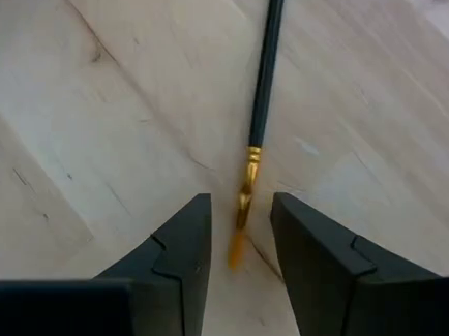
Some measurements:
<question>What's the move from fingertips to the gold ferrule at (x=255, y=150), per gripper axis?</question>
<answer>Right by 0.2 cm; up by 1.7 cm; forward by 1.1 cm.</answer>
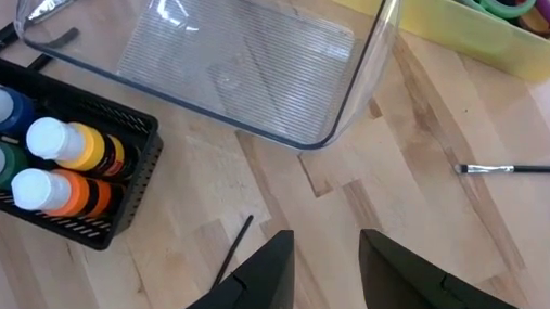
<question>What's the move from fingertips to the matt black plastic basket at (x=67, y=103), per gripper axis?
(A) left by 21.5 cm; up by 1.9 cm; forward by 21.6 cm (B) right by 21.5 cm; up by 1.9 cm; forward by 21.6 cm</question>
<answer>A</answer>
